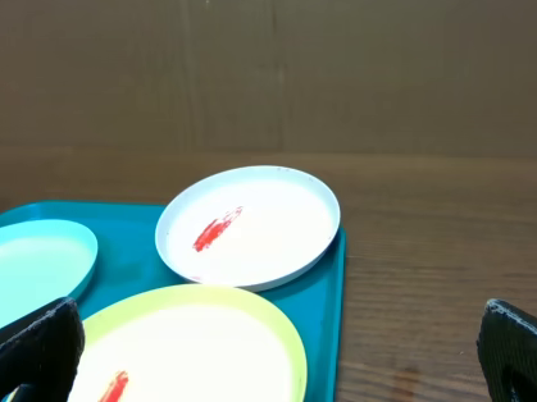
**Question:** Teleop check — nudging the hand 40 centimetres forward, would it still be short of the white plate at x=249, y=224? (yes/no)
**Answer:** No.

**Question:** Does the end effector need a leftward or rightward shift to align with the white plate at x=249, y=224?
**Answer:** Left.

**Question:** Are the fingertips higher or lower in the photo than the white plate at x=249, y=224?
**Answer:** Lower.

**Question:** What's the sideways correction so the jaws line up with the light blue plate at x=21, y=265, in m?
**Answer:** Left: 0.264 metres.

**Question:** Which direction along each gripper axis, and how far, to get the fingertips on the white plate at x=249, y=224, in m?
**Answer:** Left: 0.033 metres / down: 0.165 metres / forward: 0.306 metres.

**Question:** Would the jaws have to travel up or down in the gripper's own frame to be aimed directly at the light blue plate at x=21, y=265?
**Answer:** Down.

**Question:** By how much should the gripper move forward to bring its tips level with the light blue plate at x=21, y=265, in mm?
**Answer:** 268 millimetres.

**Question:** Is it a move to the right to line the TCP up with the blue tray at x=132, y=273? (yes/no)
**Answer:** No.

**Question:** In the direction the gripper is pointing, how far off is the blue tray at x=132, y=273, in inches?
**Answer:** 9.9 inches.

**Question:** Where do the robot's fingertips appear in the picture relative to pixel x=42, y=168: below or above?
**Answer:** Below.

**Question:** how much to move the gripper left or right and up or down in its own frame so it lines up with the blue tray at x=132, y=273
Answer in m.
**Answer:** Left: 0.143 metres / down: 0.187 metres.

